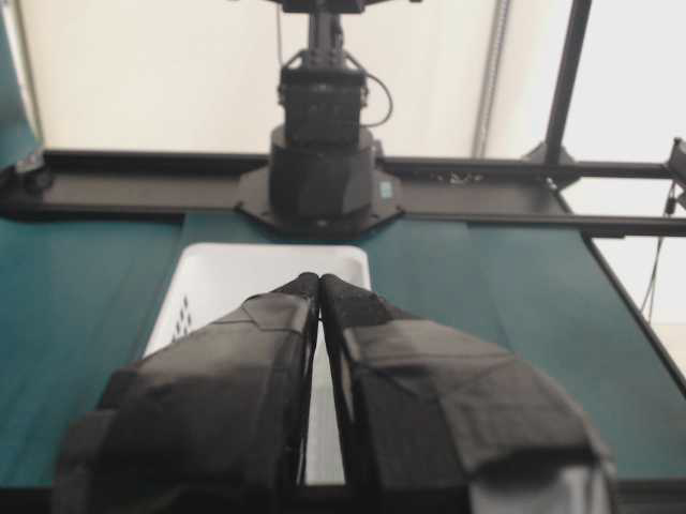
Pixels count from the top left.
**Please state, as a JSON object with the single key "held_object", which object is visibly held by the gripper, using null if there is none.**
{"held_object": null}

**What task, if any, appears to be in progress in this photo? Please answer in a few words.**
No clear task; the gripper appears idle

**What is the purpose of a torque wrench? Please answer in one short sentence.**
A torque wrench is used to tighten a fastener to a specified torque.

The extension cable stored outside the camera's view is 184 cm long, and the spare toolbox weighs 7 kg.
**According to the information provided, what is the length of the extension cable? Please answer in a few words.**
184 cm

**Answer this for the image: the spot at (73, 174) closer to the camera than the basket @ (230, 283)?**
no

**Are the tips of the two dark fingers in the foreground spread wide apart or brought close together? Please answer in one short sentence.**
The tips of the two fingers are brought close together.

